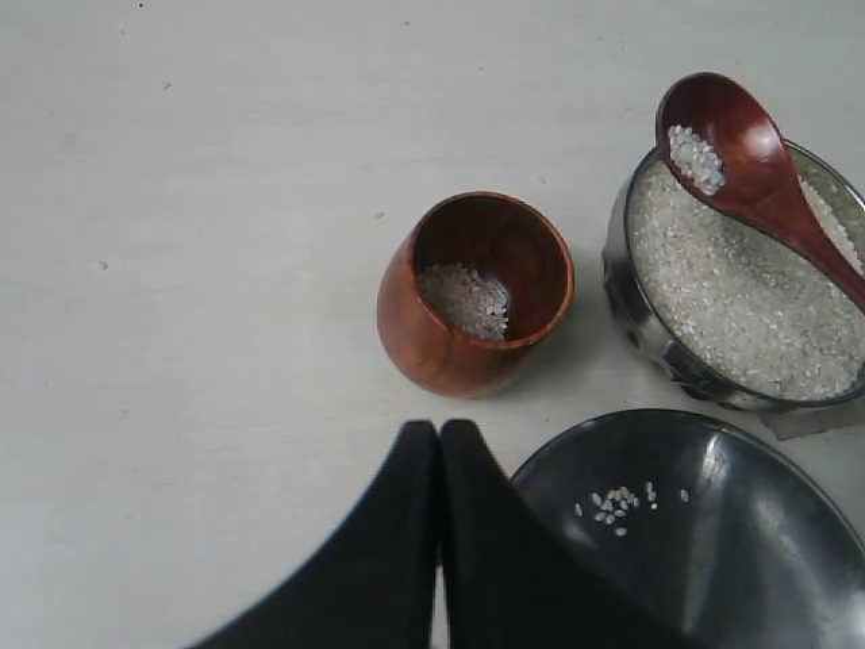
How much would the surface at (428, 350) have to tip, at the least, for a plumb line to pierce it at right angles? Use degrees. 84
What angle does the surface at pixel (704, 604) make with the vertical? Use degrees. 88
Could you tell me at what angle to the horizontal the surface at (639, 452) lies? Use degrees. 24
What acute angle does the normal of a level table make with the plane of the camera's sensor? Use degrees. 65
